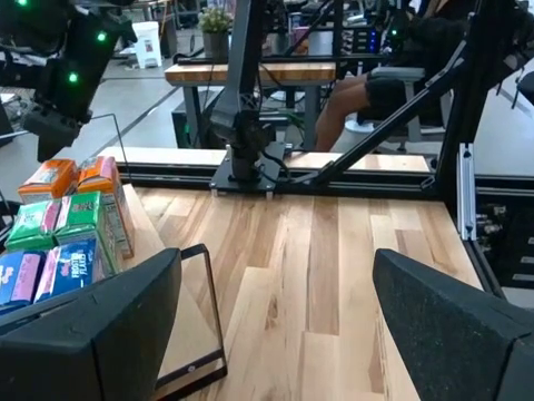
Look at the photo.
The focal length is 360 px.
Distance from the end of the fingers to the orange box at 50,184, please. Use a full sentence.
Measured at the fingertips, my distance to the orange box at 50,184 is 398mm.

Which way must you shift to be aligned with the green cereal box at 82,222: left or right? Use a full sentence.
To center on the green cereal box at 82,222, the arm must translate left.

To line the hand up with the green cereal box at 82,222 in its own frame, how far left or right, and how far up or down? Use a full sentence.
Aligning the claw with the green cereal box at 82,222 in gripper coordinates takes 176mm to the left and 83mm down.

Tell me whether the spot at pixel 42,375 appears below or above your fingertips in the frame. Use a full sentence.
The spot at pixel 42,375 appears below the fingertips in the frame.

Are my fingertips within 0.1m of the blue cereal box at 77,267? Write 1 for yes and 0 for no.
0

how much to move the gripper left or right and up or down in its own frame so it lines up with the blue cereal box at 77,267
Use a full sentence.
In the gripper frame, pointing the fingers straight at the blue cereal box at 77,267 calls for a shift of 153mm to the left and 96mm down.

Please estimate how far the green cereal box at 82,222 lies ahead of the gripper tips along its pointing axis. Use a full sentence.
Measured along the approach axis, the fingertips are short of the green cereal box at 82,222 by 230mm.

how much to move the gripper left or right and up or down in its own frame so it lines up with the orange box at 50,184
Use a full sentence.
Aligning the claw with the orange box at 50,184 in the tool frame takes 245mm to the left and 67mm down.

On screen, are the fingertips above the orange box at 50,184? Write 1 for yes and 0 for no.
0.

